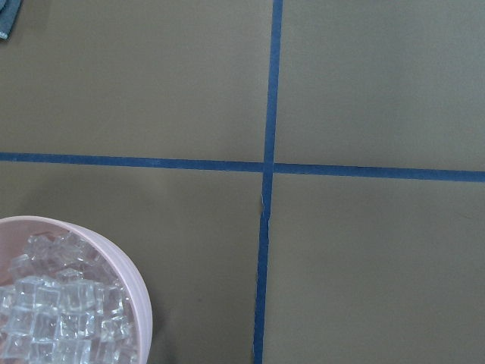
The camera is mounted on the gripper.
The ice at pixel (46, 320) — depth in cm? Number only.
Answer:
31.9
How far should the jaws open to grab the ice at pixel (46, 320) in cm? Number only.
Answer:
2.2
